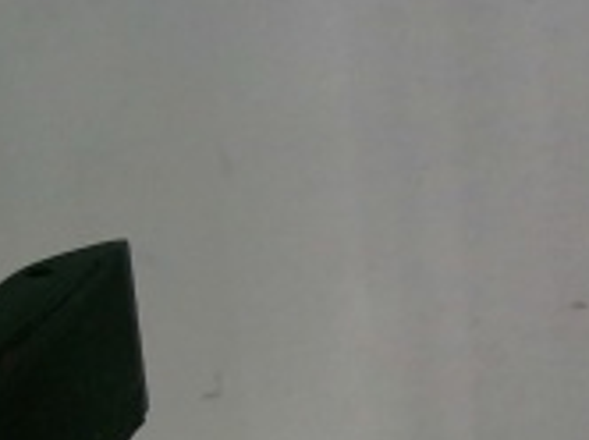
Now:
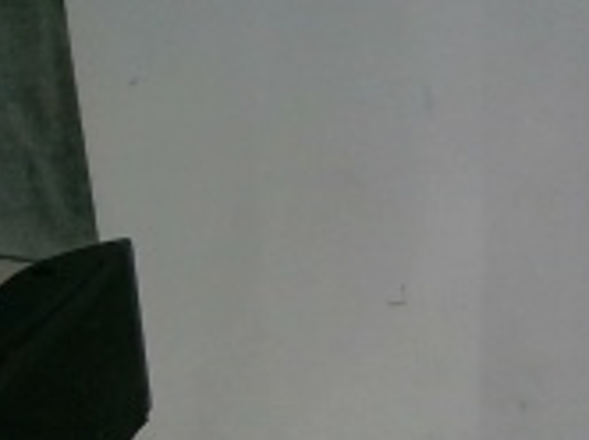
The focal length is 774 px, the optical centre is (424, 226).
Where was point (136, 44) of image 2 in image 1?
out of view
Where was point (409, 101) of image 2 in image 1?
[205, 167]
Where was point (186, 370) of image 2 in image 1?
out of view
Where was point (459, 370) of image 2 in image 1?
out of view
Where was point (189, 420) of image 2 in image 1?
out of view
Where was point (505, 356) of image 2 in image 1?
out of view
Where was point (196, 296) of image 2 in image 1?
out of view
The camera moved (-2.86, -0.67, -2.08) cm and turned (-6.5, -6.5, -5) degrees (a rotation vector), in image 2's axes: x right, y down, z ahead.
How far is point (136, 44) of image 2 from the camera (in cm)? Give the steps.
In image 1: out of view, so can't triangulate
Depth by eye ~ 23.9 cm
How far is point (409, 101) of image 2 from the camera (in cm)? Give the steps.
In image 1: (205, 167)
Lens distortion: small
With the camera's turn undone = (205, 167) rotated by (6.5, 6.5, 5) degrees = (304, 65)
Disparity in x = 304 - 409 = -105 px
Pixels from centre = 304 - 424 = -120 px
Depth = (focal length * move right - pixels from centre * move ahead) / disparity = (774 * (-2.86) - (-120) * (-2.08)) / (-105) = (-2213.64 - 249.6) / (-105) = -2463.24 / (-105) = 23.5 cm
